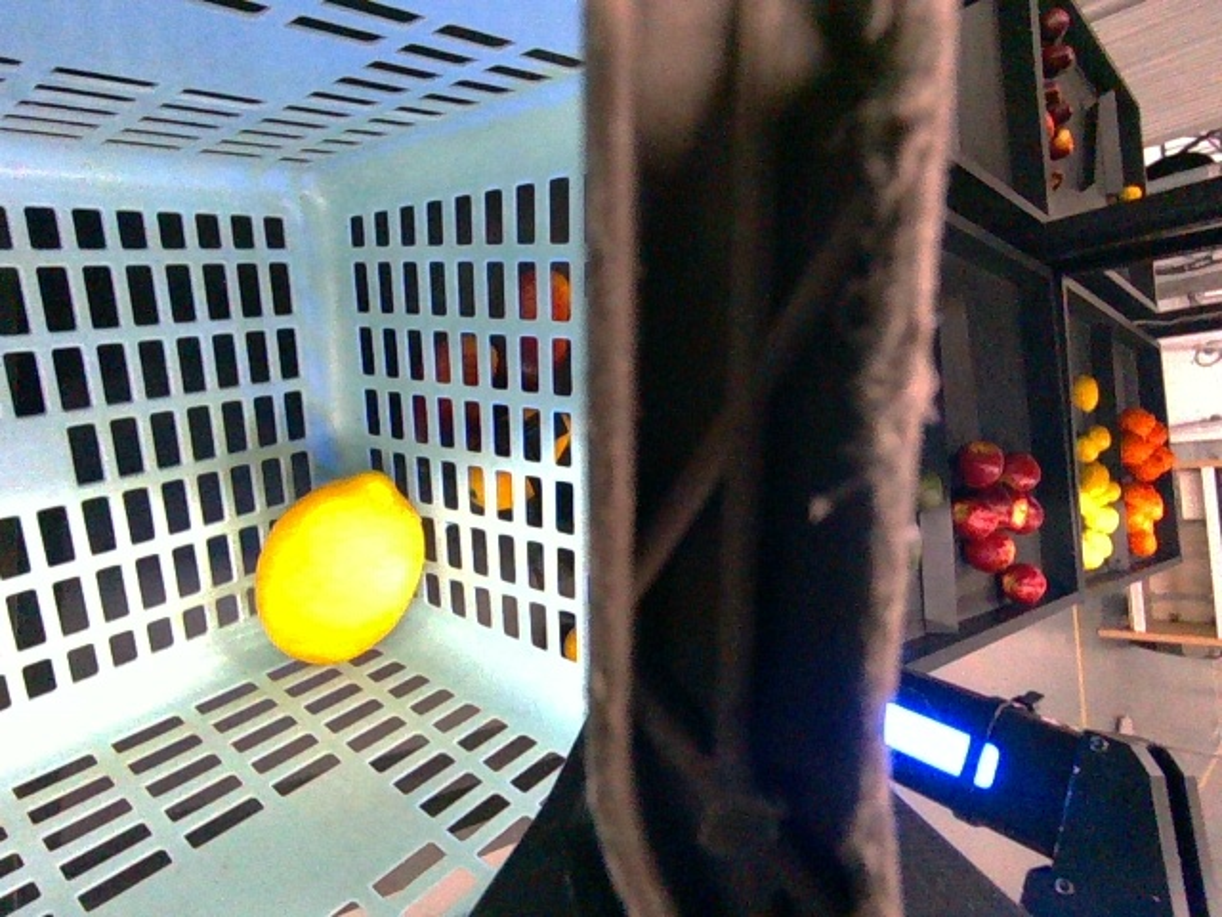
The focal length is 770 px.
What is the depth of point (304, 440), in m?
0.330
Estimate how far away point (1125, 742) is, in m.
0.276
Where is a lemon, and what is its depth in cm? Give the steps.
Position in the image: (338, 570)
Edges: (263, 627), (417, 512)
Apparent size = √((417 − 263)² + (627 − 512)²) = 192 px
Real size ≈ 7.6 cm
Distance = focal length × real size / apparent size = 770 × 7.6 / 192 = 30.5 cm
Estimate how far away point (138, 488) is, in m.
0.283
